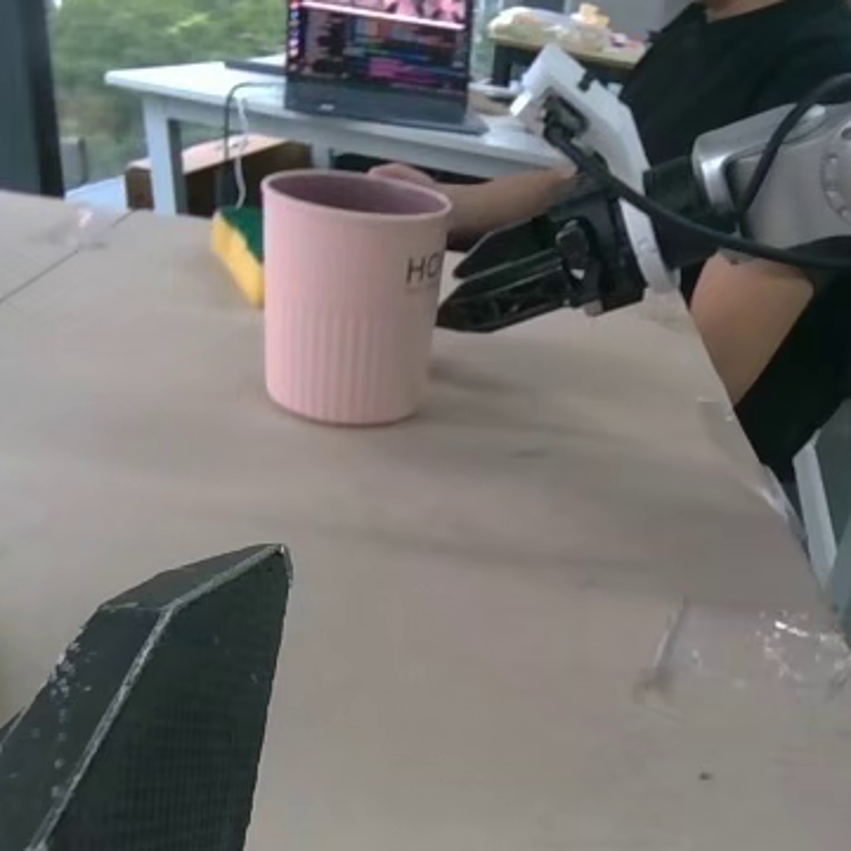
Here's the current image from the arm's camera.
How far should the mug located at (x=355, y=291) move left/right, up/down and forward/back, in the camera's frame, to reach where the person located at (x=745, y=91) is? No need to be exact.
Right 266 millimetres; up 309 millimetres; forward 507 millimetres.
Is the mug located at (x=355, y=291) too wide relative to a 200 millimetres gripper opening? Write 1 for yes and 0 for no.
0
